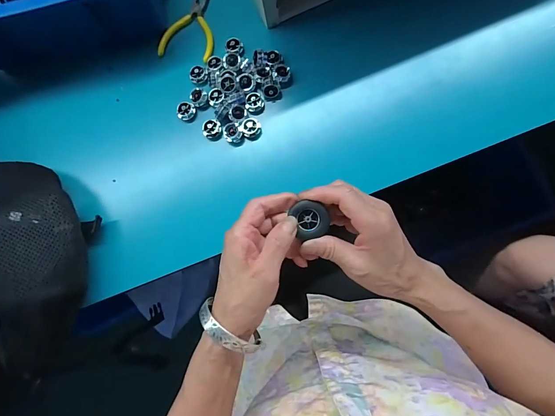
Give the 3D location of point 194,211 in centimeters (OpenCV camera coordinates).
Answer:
(-11.8, 0.4, 44.2)

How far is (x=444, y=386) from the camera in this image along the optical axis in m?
0.256

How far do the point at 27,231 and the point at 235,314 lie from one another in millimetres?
284

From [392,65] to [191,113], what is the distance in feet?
0.907

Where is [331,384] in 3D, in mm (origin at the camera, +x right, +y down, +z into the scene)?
(45, 147, 274)

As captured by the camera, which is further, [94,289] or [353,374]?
[94,289]

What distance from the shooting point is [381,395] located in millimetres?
257

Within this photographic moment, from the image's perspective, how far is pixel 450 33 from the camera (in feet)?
1.397

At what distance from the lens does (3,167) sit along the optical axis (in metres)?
0.404

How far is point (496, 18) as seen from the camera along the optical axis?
0.419 meters

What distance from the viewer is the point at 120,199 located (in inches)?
17.26

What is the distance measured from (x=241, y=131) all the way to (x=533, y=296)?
63.4 cm

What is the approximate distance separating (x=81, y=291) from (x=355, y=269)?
1.112 feet

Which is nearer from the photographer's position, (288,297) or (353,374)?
(353,374)

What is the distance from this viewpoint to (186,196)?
1.454ft

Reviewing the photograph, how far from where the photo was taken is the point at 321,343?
382mm

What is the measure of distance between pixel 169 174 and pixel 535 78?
0.484 meters

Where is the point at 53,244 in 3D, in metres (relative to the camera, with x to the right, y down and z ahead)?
(-0.263, 0.043, 0.362)

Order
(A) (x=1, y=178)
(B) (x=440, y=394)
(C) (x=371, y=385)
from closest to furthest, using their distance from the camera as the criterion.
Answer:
(B) (x=440, y=394) → (C) (x=371, y=385) → (A) (x=1, y=178)

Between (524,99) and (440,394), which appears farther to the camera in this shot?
(524,99)

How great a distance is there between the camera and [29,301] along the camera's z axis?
34.3cm

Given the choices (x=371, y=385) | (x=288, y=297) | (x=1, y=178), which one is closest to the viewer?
(x=371, y=385)

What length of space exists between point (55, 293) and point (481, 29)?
0.621 meters
